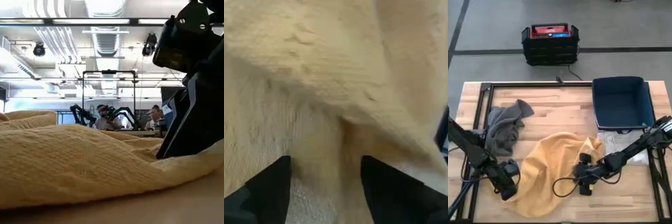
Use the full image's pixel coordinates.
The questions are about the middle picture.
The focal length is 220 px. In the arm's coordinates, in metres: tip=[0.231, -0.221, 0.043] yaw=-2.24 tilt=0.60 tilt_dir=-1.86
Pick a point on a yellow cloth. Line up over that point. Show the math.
Yellow cloth: at (318, 149)
Going straight down, the gripper lands at: (326, 165)
Error right in the picture ≈ -0.005 m
Error up in the picture ≈ 0.008 m
Picture right, in the arm's axes = (cos(yaw), sin(yaw)) = (cos(-2.24), sin(-2.24)) = (-0.620, -0.784)
Picture up, in the arm's axes = (-sin(yaw), cos(yaw)) = (0.784, -0.620)
Move = error right · picture right + error up · picture up = -0.005 · (-0.620, -0.784) + 0.008 · (0.784, -0.620) = (0.009, -0.001) m
Target = tip + move = (0.231, -0.221) + (0.009, -0.001) = (0.240, -0.222) m
Distance to move = √(0.009² + (-0.001)²) = 0.009 m
Already lined up (within 0.02 m)? 0.009 < 0.02, so yes
